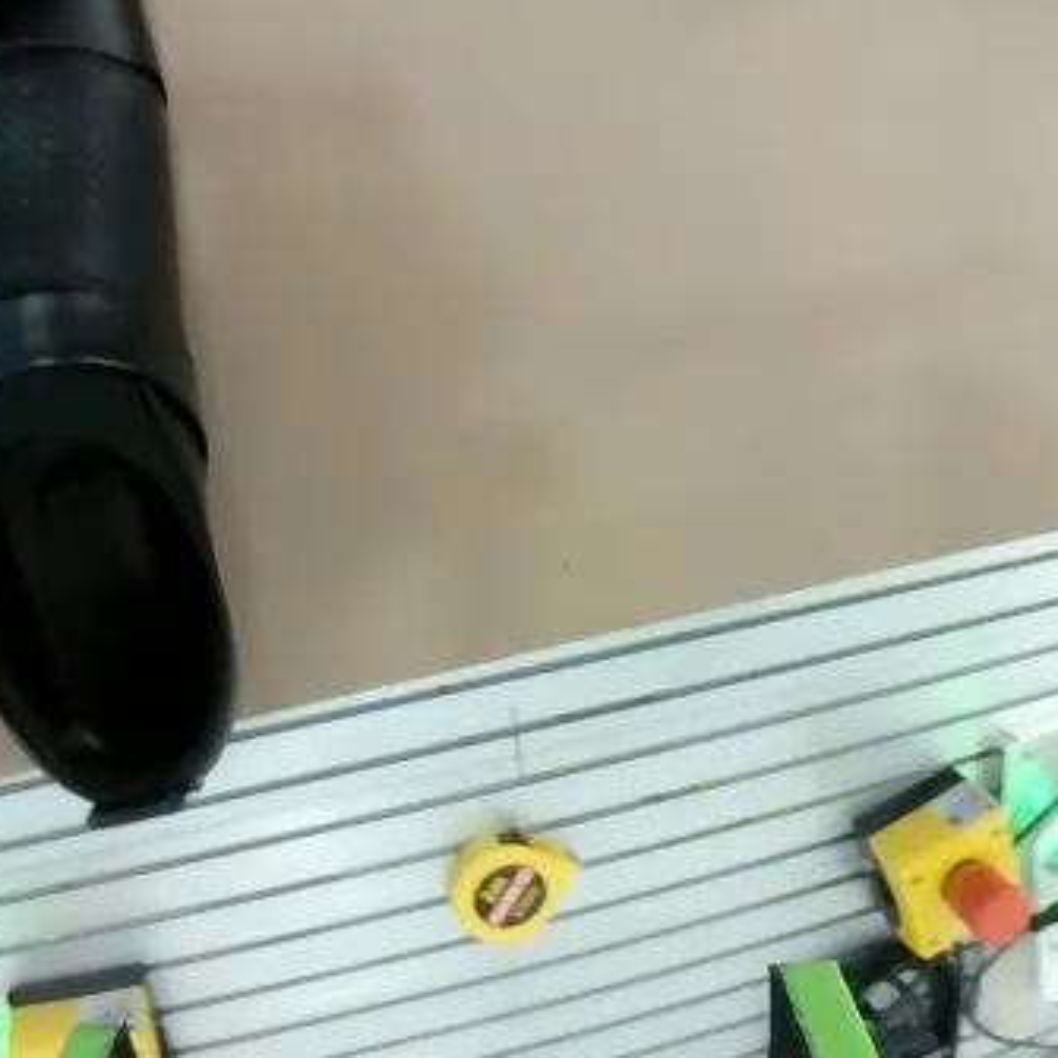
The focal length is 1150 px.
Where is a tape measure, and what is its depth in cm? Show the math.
Position in the image: (510, 885)
Edges: (450, 878), (566, 897)
Span in the image = √((566 − 450)² + (897 − 878)²) = 118 px
Actual span ≈ 6.3 cm
Distance = focal length × actual span ÷ span in the image = 1150 × 6.3 ÷ 118 = 61.4 cm
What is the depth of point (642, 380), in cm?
36.9
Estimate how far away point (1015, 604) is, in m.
0.61
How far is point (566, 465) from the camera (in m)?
0.38
